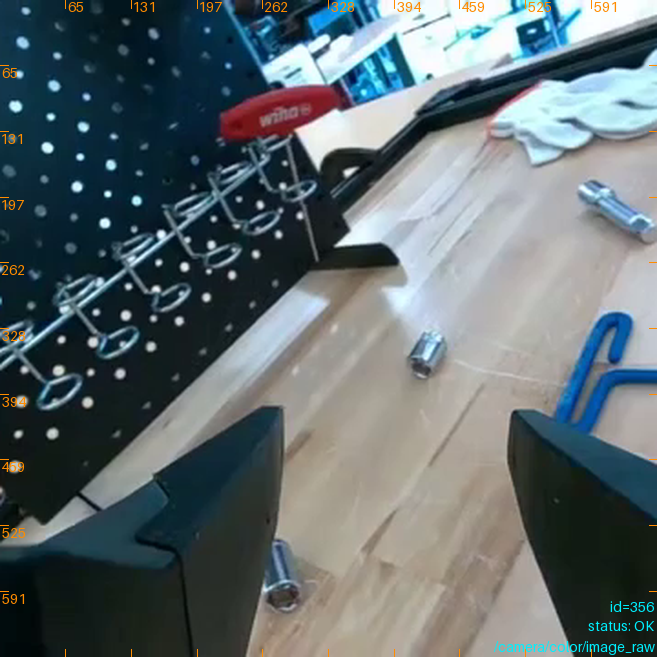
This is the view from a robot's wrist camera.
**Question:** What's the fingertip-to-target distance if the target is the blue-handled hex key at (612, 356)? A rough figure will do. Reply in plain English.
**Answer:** 7in.

